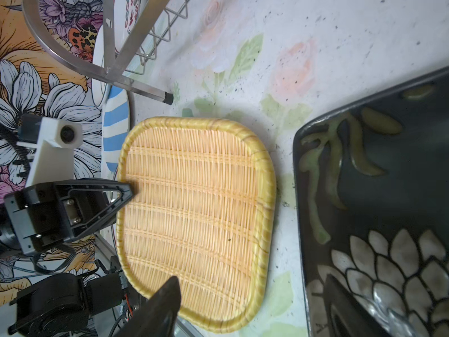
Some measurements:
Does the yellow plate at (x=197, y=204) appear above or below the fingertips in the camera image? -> Above
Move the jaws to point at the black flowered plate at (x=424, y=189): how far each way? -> 9.3 cm right; 3.6 cm up
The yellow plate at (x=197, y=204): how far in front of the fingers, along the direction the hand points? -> Approx. 11.0 cm
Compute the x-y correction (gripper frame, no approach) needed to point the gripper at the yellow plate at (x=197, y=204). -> 6.1 cm left; 3.1 cm down
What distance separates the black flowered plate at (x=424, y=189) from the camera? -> Approx. 10.2 cm
